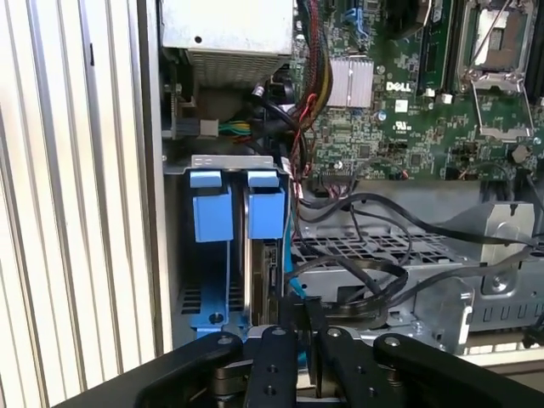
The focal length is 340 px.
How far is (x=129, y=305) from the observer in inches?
13.63

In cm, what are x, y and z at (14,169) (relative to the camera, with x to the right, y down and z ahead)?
(-23.1, -3.5, 30.0)

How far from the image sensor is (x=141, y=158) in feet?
1.055

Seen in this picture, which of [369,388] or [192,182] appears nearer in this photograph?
[369,388]

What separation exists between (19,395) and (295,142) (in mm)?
376

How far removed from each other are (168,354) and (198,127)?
0.130 metres

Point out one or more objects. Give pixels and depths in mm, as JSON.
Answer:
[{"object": "drive cage", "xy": [374, 275], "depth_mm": 273}, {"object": "disk", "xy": [265, 275], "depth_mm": 202}]

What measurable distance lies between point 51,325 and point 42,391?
75 millimetres

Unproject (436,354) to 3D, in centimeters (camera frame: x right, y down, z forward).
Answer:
(4.6, 4.0, 9.2)

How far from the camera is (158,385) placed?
3.26 inches

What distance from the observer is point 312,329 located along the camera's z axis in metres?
0.119

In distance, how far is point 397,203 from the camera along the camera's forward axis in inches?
14.63

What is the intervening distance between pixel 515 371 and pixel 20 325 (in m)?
0.431

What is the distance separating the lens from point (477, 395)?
7.7 centimetres

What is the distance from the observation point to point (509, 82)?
1.125 ft

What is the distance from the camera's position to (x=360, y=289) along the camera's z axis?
277mm

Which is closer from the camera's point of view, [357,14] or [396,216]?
[357,14]

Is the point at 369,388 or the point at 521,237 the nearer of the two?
the point at 369,388
